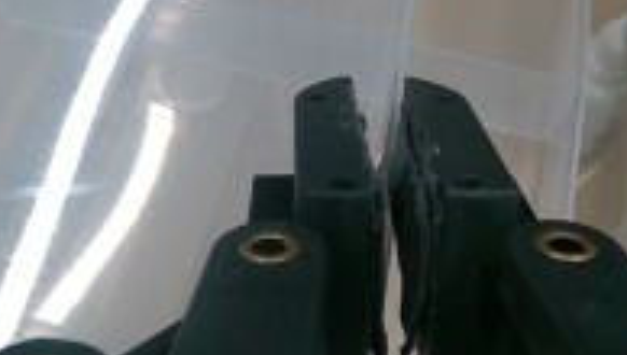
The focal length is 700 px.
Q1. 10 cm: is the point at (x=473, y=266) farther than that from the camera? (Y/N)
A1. N

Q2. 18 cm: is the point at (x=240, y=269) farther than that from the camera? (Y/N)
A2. N

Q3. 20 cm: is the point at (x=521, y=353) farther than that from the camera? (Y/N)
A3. N

